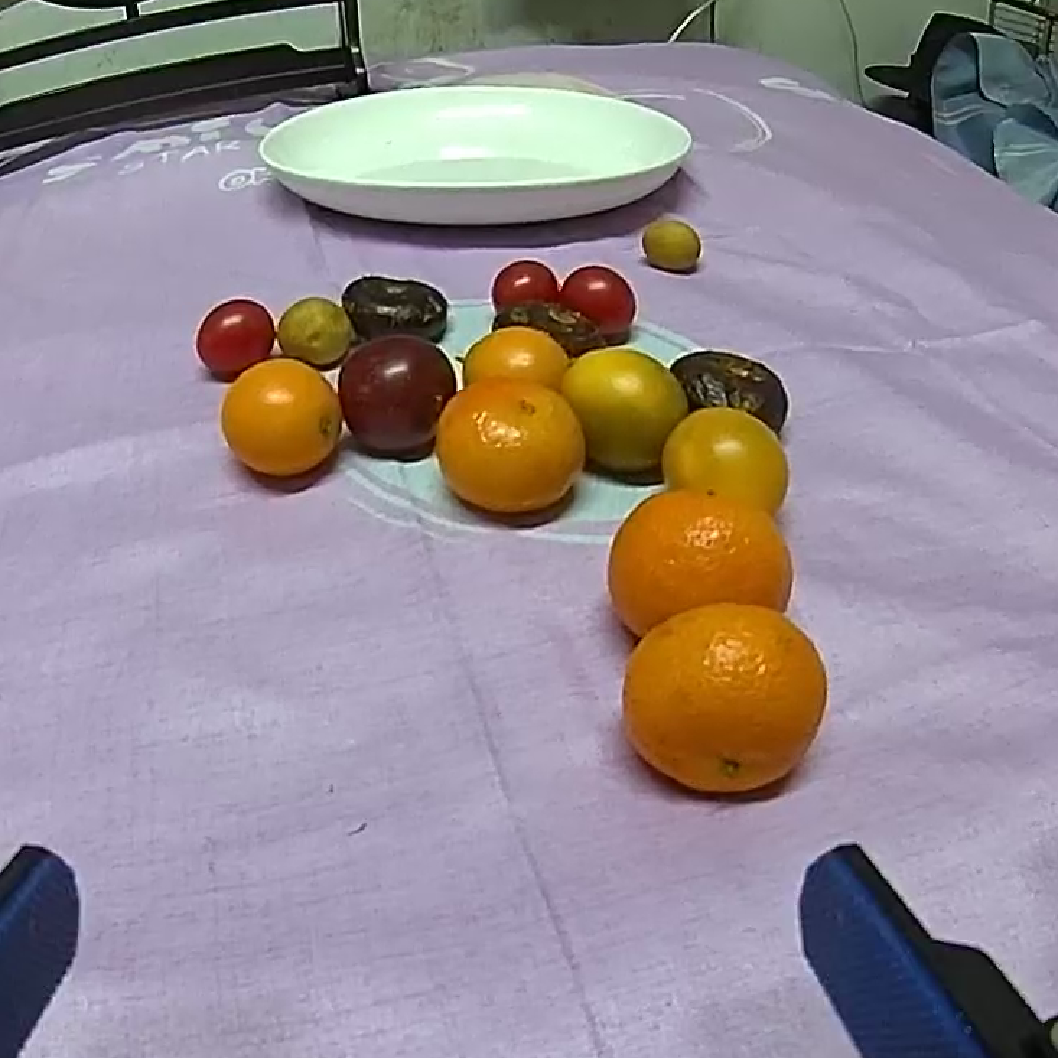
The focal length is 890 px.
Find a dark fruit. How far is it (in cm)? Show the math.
Position in the image: (400, 381)
Edges: (397, 335), (397, 455)
Size in the image = 455 - 335 = 120 px
Actual size: about 3.9 cm
Depth = focal length * actual size / size in the image = 890 * 3.9 / 120 = 28.9 cm
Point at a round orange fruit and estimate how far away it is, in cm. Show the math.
Position in the image: (511, 452)
Edges: (435, 447), (583, 447)
Size in the image = 583 - 435 = 148 px
Actual size: about 4.2 cm
Depth = focal length * actual size / size in the image = 890 * 4.2 / 148 = 25.3 cm
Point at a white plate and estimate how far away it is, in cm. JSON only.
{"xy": [439, 153], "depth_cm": 52.6}
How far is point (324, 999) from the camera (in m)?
0.155
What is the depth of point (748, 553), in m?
0.195
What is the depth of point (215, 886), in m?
0.175
